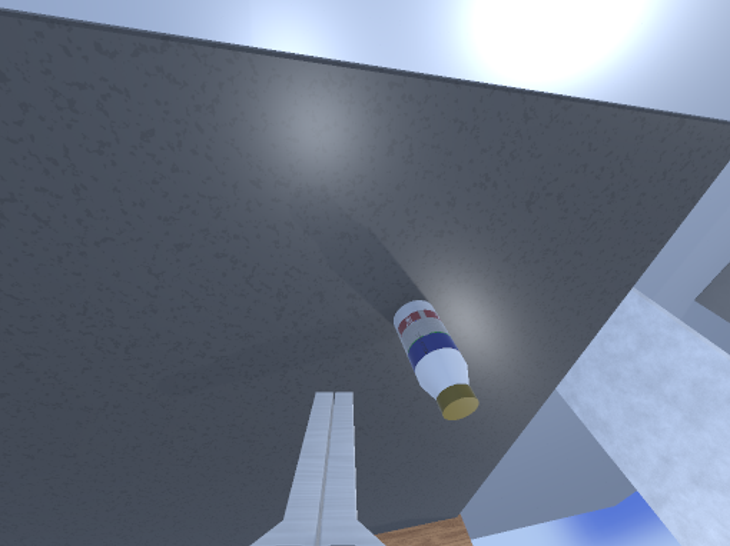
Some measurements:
Question: Does aligning the hand with the bottle at (435,359) involve moving right? Reply YES or NO.
Answer: YES

Question: State whether point (251,137) appears left or right of the gripper.
Answer: left

Question: left or right for point (3,105)
Answer: left

Question: Estimate how much forward motion is left before the fingertips come level with the bottle at (435,359). [centimetres]
Answer: 13.2 cm

